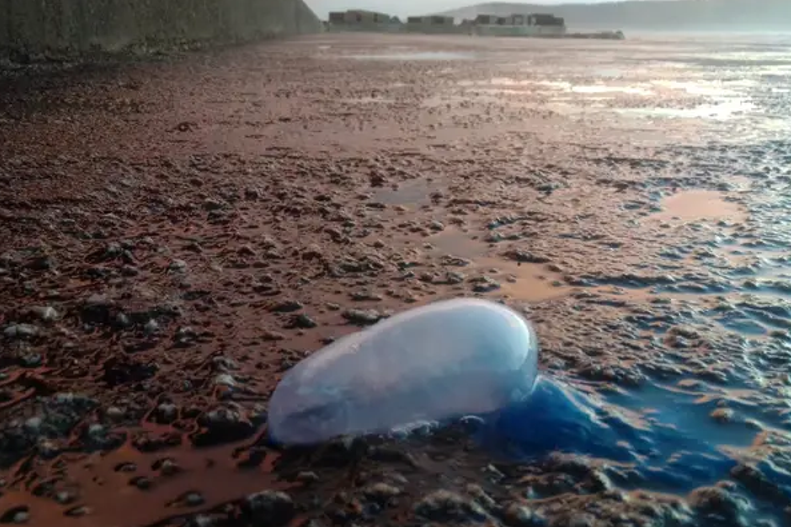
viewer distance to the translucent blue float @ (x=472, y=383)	45.8 centimetres
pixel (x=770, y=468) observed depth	44.1 centimetres
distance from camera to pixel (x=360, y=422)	45.0 centimetres
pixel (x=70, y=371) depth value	47.4 centimetres
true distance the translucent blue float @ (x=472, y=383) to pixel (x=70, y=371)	19.8 centimetres
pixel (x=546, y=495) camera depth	43.3 centimetres
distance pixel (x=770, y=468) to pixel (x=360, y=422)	18.9 centimetres
